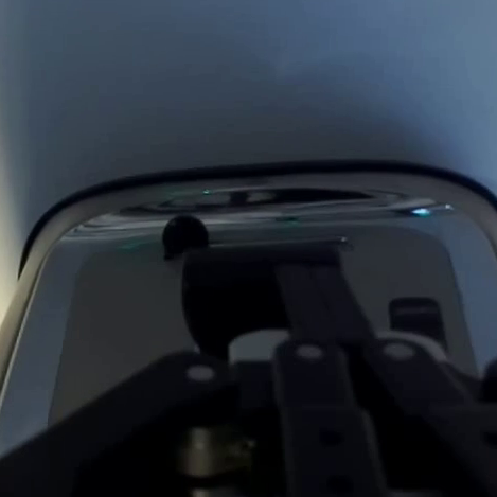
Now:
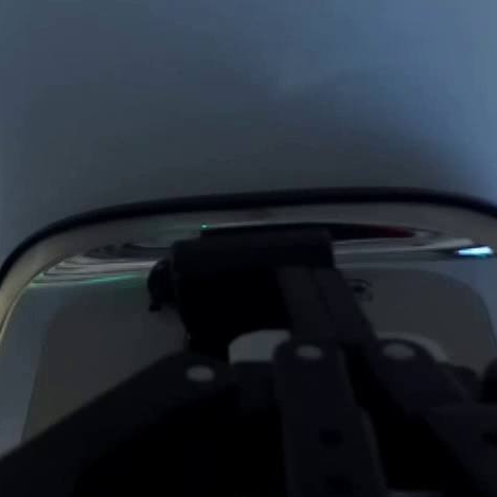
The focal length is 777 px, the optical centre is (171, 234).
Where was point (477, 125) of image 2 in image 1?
[447, 107]
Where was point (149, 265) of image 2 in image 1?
[163, 224]
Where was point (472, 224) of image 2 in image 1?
[442, 191]
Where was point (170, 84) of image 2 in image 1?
[181, 70]
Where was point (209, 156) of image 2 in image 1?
[214, 134]
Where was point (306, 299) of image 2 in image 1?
on the gripper
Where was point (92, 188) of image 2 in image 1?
[112, 162]
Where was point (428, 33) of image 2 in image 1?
[404, 26]
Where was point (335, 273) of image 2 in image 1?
on the gripper
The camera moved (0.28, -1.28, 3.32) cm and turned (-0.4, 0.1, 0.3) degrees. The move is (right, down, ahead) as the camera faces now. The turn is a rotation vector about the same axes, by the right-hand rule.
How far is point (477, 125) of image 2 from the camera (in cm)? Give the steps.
Match in image 1: (447, 107)
Lens distortion: small
Corrected for the turn = (447, 107) rotated by (0.4, -0.1, -0.3) degrees = (445, 100)
Shift in x = 445 − 477 = -32 px
Pixels from centre = 445 − 171 = 274 px
Depth = (focal length × move right − pixels from centre × move ahead) / shift = (777 × 0.28 − 274 × 3.32) / (-32) = (217.56 − 909.68) / (-32) = -692.12 / (-32) = 21.6 cm
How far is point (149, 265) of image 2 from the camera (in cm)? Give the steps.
Match in image 1: (163, 224)
Lens distortion: small
Corrected for the turn = (163, 224) rotated by (0.4, -0.1, -0.3) degrees = (162, 219)
Shift in y = 219 − 265 = -46 px
Pixels from centre = 219 − 234 = -15 px
Depth = (focal length × move down − pixels from centre × move ahead) / shift = (777 × (-1.28) − (-15) × 3.32) / (-46) = (-994.56 − (-49.8)) / (-46) = -944.76 / (-46) = 20.5 cm
